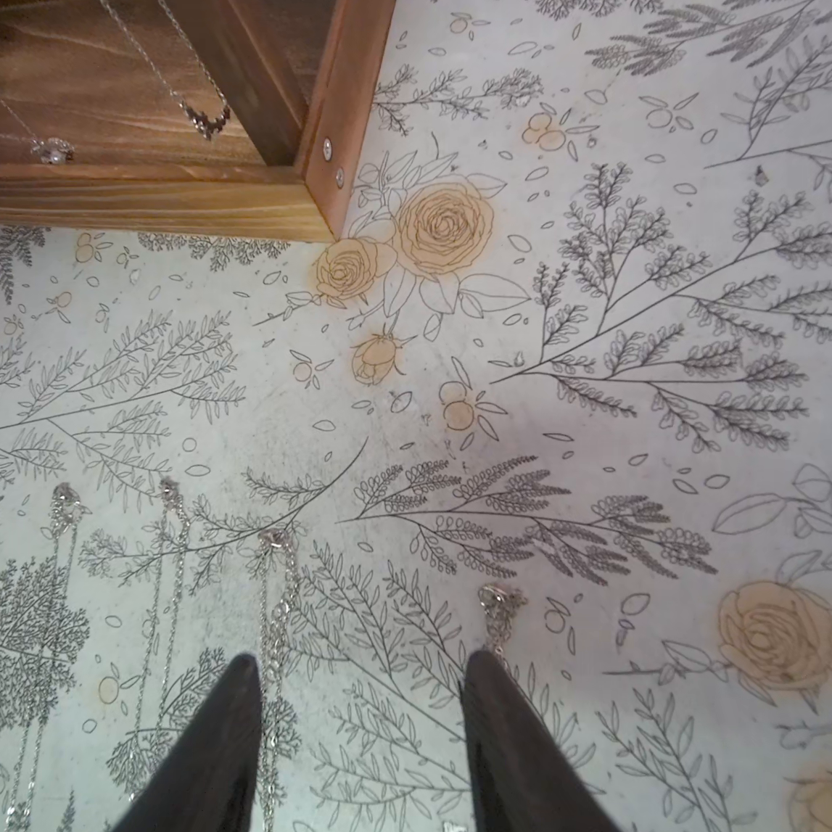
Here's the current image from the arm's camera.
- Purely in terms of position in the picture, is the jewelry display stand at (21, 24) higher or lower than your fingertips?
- The jewelry display stand at (21, 24) is higher in the picture.
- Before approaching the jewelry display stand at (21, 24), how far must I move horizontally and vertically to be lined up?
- The offset is 20.8 cm to the left and 15.2 cm up.
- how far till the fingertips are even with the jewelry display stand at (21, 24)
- Approximately 29.5 cm.
